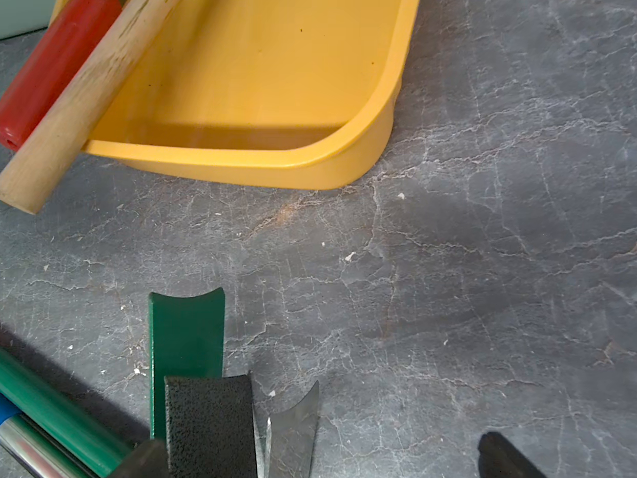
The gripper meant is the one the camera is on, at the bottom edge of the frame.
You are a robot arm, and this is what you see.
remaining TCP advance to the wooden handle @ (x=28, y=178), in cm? Roughly 12.3 centimetres ahead of the tips.
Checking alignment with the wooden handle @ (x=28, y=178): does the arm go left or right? Left, I think.
